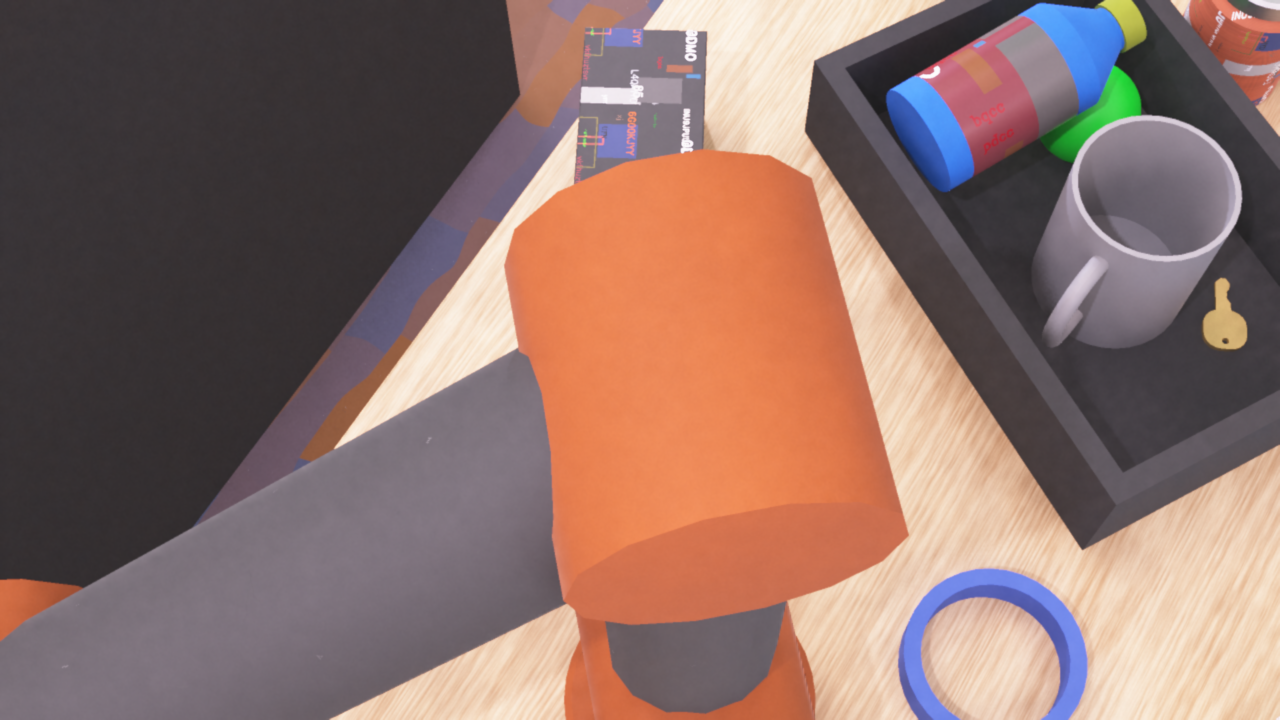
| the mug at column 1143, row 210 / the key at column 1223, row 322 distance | 78mm |
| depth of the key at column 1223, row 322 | 939mm |
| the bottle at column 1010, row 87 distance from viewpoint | 882mm |
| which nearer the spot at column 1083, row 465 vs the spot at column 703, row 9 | the spot at column 1083, row 465 |
